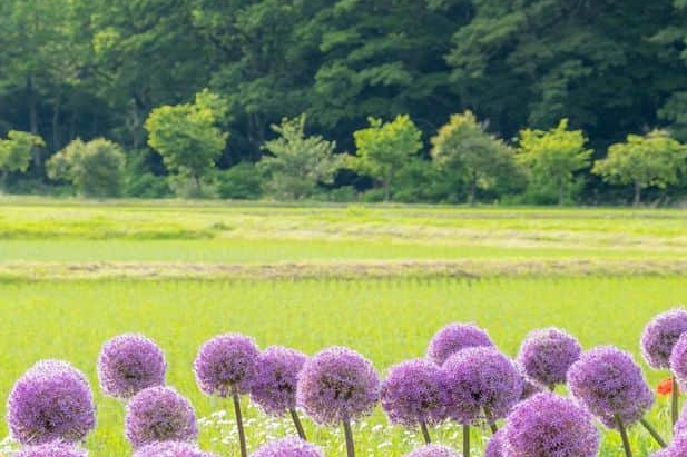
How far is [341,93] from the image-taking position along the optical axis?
199 ft

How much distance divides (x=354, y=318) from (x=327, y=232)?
16123mm

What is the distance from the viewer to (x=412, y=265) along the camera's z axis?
19122 mm

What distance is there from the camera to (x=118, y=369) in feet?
12.4

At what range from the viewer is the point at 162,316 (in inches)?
538

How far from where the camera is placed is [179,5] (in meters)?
66.6

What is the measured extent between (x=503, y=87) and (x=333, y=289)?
1699 inches

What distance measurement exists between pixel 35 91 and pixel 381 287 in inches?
2234

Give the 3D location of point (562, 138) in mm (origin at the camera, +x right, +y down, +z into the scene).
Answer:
(8945, -3667, 48769)

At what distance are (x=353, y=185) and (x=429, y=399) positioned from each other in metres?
55.0

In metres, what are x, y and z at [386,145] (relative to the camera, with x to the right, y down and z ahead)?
(1.83, -3.52, 50.40)

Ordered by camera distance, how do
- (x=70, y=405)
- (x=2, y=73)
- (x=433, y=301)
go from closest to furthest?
(x=70, y=405), (x=433, y=301), (x=2, y=73)

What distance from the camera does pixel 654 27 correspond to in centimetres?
5695

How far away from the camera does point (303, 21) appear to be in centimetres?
6291

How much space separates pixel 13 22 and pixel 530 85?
96.8 feet

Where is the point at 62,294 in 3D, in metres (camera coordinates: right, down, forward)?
(-3.85, 0.90, 16.21)

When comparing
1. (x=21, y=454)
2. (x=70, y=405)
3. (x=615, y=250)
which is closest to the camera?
(x=21, y=454)

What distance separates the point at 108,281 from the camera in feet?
58.2

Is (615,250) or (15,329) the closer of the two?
(15,329)

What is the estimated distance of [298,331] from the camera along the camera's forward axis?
39.7ft

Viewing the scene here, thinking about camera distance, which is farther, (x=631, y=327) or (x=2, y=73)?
(x=2, y=73)

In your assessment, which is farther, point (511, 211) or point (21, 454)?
point (511, 211)

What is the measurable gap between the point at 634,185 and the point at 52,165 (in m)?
27.2
